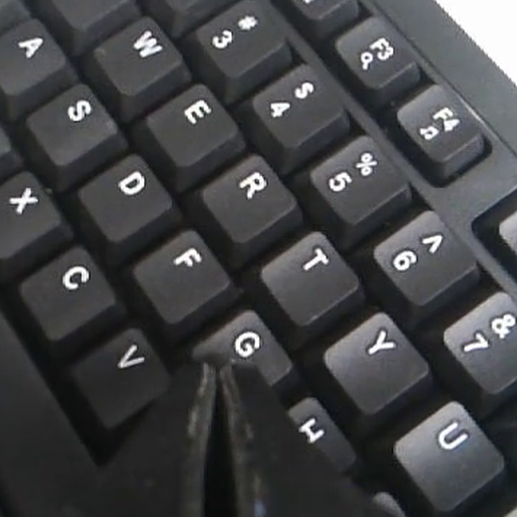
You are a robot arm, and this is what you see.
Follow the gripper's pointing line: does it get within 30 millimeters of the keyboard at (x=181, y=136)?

no

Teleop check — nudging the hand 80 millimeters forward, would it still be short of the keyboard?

no

